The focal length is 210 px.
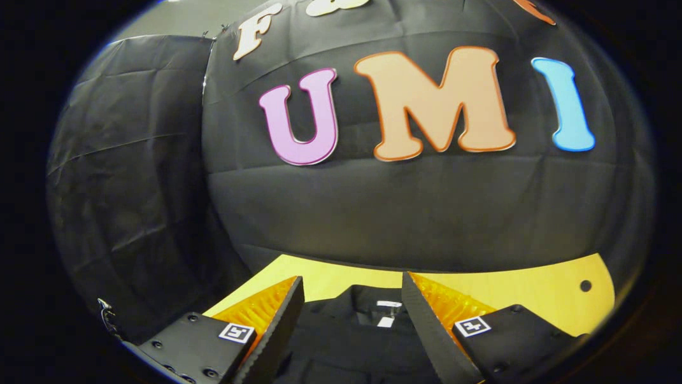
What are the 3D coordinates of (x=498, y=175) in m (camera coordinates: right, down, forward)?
(0.375, -0.054, 0.398)

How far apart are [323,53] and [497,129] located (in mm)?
511

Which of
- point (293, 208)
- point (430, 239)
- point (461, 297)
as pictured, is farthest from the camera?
point (293, 208)

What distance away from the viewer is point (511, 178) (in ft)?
1.26

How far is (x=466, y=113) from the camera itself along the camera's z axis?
0.40 m

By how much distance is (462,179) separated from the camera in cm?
44.2

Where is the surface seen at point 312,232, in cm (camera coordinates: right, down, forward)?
(-9.0, 14.5, 66.3)

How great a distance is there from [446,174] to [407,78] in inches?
11.21

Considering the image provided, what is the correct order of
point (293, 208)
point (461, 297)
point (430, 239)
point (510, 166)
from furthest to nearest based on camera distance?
point (293, 208), point (430, 239), point (510, 166), point (461, 297)

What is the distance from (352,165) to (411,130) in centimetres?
18.5

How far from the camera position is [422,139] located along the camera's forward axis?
0.46 metres

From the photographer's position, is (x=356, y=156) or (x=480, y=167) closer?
(x=480, y=167)

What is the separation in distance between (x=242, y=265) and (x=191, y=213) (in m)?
0.39

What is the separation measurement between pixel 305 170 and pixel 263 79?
1.258 ft

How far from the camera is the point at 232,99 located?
63.0 cm

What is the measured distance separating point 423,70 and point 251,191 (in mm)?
695

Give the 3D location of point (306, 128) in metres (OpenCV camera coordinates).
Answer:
(-0.096, -0.206, 0.565)

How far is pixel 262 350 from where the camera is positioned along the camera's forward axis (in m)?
0.06

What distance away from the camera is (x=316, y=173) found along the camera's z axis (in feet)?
1.96

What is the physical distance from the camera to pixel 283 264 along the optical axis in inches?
24.73

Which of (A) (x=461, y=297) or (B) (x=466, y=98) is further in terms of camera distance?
(B) (x=466, y=98)

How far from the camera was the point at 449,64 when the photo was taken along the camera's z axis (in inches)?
14.76

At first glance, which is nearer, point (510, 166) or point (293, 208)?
point (510, 166)
